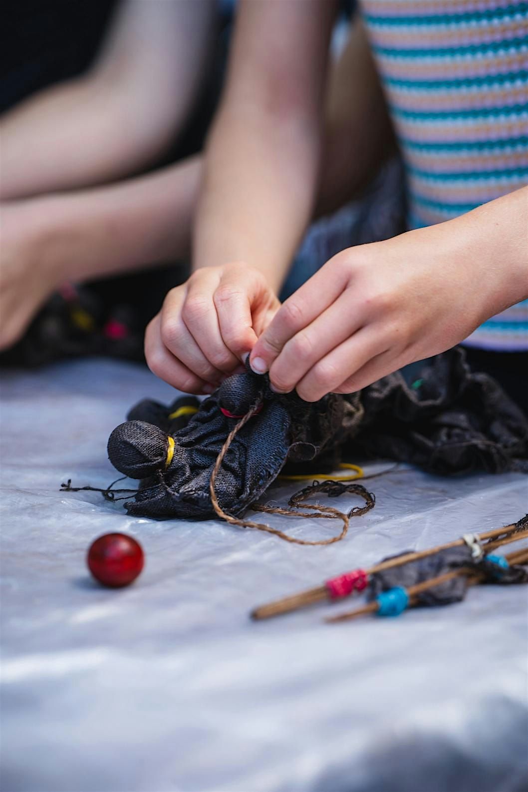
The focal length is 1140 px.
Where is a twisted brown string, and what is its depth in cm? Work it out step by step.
Position in the image: (293, 501)
Endpoints: (214, 470), (348, 524)
Apparent span = sqrt((348 - 214)^2 + (524 - 470)^2) = 144 px
Actual span ≈ 8.8 cm
Distance from the camera = focal length * actual span / apparent span = 1140 * 8.8 / 144 = 69.7 cm
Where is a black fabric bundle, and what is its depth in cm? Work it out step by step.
Position in the image: (208, 440)
Endpoints: (118, 470), (343, 413)
Apparent span = sqrt((343 - 118)^2 + (470 - 413)^2) = 232 px
Actual span ≈ 14.1 cm
Distance from the camera = focal length * actual span / apparent span = 1140 * 14.1 / 232 = 69.3 cm
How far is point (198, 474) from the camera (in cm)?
69.0
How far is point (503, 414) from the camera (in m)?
0.796
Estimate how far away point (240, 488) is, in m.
0.680
